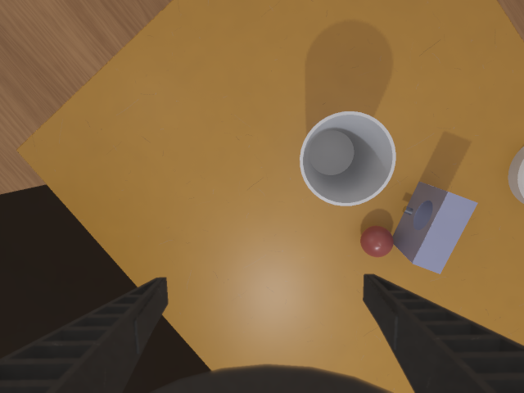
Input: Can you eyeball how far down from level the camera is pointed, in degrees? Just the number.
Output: 78
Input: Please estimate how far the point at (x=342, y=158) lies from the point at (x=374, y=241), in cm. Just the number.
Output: 10.9
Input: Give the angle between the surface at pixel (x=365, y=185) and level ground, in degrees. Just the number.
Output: 83
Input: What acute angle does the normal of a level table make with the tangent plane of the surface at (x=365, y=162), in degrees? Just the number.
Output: 7
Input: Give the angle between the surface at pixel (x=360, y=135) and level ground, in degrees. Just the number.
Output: 83
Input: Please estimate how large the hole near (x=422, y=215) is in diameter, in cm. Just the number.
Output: 3.7
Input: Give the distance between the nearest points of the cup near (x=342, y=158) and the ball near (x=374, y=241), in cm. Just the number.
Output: 7.1
